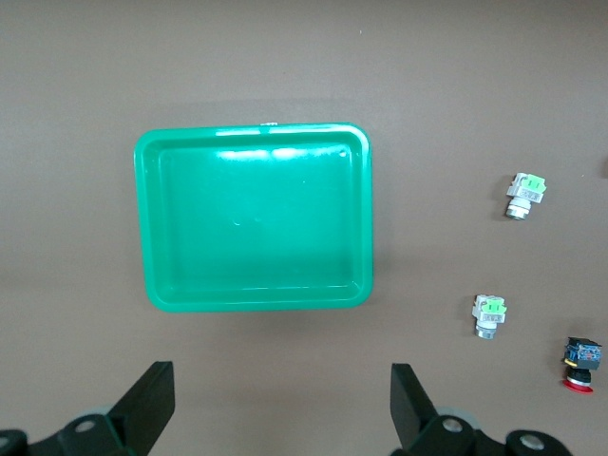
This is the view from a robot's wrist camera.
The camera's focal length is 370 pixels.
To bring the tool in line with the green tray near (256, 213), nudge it left.
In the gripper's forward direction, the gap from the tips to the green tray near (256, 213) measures 39.3 cm.
